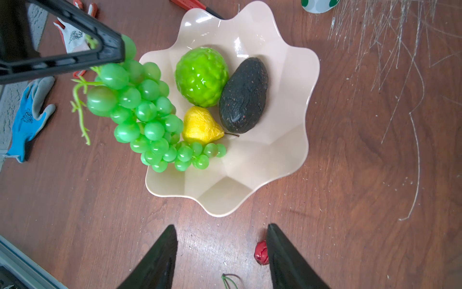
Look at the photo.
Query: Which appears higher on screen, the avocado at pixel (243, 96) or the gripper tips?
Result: the avocado at pixel (243, 96)
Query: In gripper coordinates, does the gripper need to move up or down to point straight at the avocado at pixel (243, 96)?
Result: up
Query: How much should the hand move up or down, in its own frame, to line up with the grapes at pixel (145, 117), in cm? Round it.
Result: 3 cm up
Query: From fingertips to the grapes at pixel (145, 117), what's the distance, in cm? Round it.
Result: 13 cm
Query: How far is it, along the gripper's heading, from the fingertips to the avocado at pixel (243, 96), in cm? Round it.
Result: 13 cm
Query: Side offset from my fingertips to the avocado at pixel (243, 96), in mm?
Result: 28 mm to the right
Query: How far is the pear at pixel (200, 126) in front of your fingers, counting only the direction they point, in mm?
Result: 138 mm
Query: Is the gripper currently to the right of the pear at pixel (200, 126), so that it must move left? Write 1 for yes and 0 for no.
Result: 1
